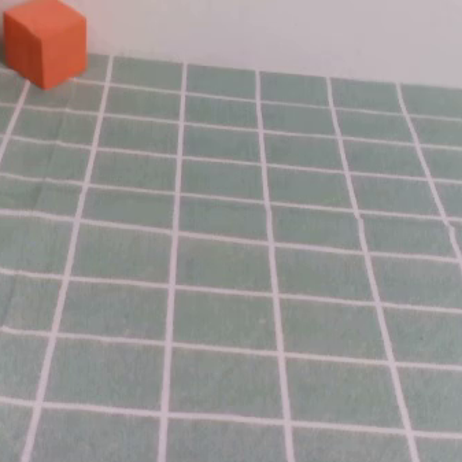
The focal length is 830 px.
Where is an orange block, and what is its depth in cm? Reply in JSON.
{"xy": [44, 33], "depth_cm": 49.3}
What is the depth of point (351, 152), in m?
0.50
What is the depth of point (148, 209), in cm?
43.1
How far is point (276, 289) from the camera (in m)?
0.40
